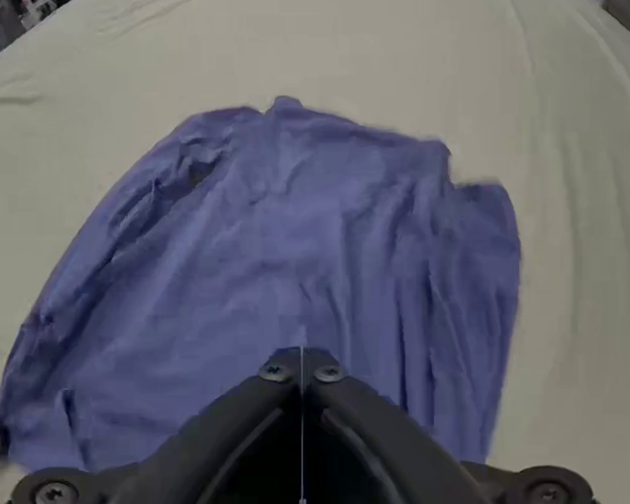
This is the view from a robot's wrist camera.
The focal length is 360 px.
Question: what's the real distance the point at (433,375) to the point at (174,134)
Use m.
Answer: Roughly 0.387 m in a straight line.

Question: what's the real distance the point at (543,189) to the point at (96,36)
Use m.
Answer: Roughly 0.965 m in a straight line.

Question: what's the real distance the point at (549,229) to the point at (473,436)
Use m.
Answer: Roughly 0.212 m in a straight line.

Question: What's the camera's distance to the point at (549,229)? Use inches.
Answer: I'd say 12.2 in.

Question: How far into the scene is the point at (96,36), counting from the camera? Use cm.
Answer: Approximately 65.0 cm.

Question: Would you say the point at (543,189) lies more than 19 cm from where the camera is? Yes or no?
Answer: Yes

